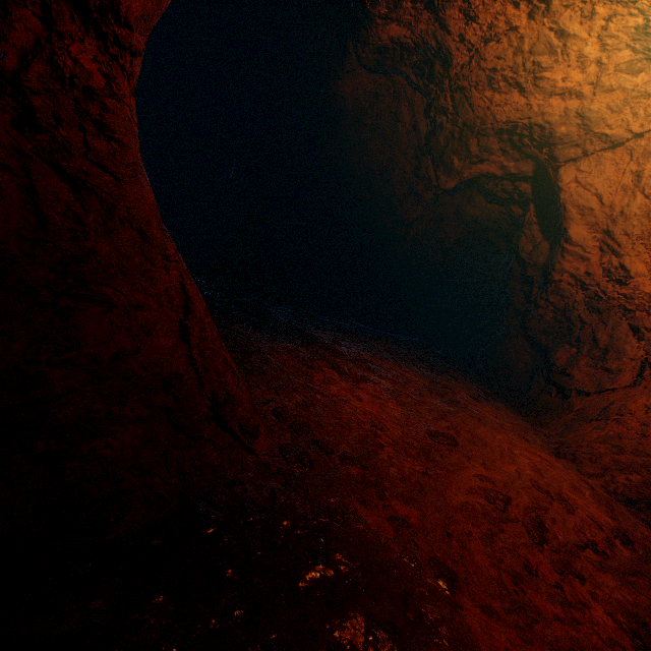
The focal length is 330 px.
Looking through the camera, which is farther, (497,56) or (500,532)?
(497,56)

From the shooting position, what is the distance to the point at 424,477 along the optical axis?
2.06 m

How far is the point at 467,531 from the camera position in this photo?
173 cm

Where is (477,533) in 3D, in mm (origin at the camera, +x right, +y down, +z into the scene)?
(810, 1108, 1734)

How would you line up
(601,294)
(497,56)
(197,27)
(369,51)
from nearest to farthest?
(497,56) → (601,294) → (369,51) → (197,27)

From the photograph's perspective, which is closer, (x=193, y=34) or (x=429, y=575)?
(x=429, y=575)

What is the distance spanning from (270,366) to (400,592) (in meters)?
1.82

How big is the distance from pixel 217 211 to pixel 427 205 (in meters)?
4.31

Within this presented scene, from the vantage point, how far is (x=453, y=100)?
17.5 feet

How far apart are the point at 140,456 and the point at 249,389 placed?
1.05 meters

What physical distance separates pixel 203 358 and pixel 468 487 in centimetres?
183

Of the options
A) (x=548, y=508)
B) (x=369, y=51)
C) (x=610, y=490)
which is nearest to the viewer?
(x=548, y=508)

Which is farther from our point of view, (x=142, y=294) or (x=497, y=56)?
(x=497, y=56)

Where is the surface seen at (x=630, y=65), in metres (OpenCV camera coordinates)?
(3.62, -3.09, 3.87)

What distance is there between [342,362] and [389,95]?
5060 millimetres

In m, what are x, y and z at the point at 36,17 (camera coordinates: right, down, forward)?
(-0.94, -1.00, 1.06)

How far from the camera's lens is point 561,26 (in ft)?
12.6

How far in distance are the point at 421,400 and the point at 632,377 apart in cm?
264

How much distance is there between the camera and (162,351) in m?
1.42

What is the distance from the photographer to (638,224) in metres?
4.41

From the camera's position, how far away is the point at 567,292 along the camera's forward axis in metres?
5.33

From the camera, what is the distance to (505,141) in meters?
5.34

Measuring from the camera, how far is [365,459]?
2.01 m
